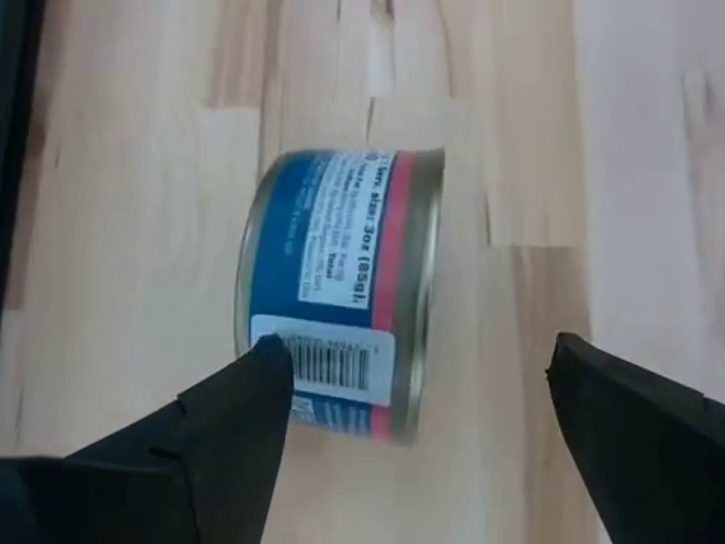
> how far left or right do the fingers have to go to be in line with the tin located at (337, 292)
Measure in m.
Left by 0.018 m
